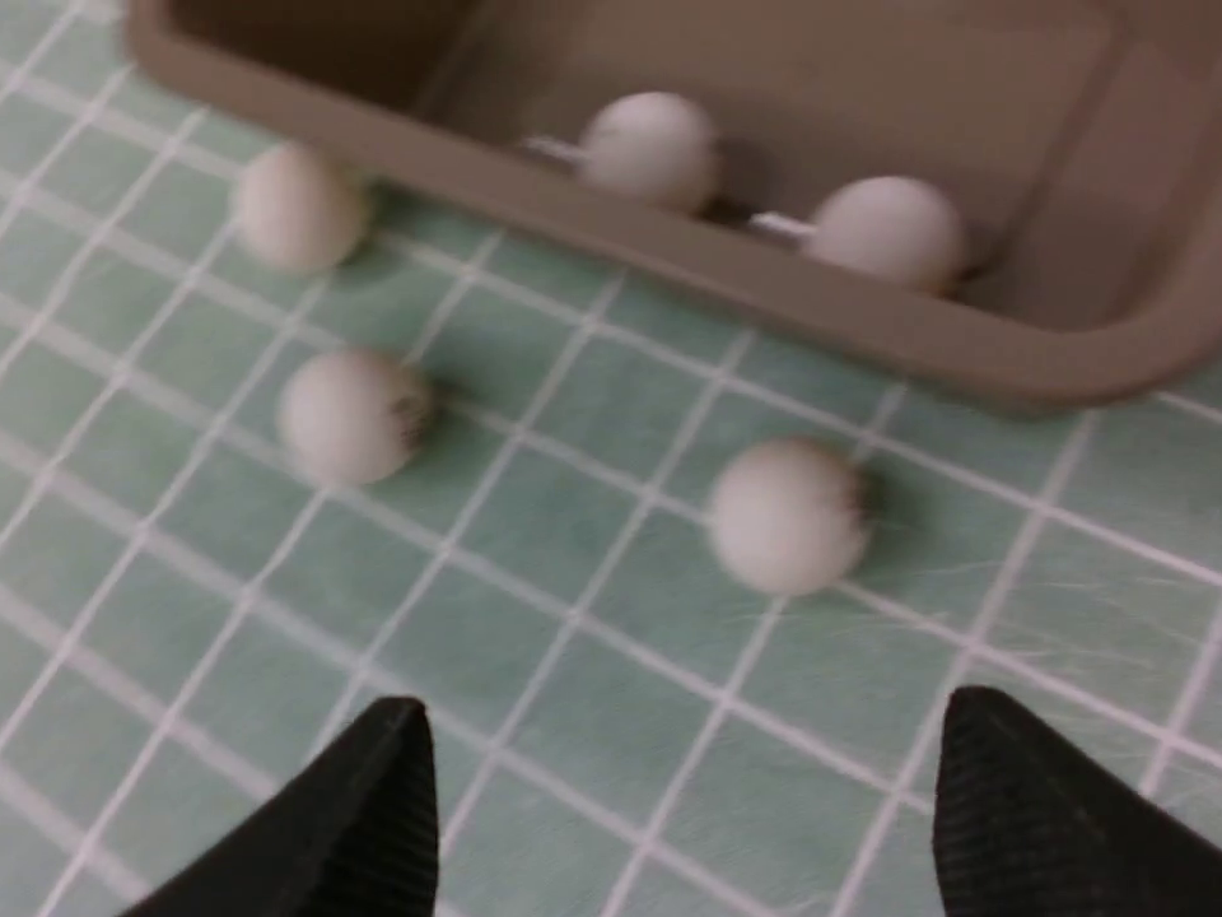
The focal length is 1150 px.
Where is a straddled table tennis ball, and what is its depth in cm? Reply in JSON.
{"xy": [791, 526], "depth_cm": 24.5}
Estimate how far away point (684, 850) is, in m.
0.255
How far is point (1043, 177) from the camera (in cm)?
29.8
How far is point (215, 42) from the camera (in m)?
0.341
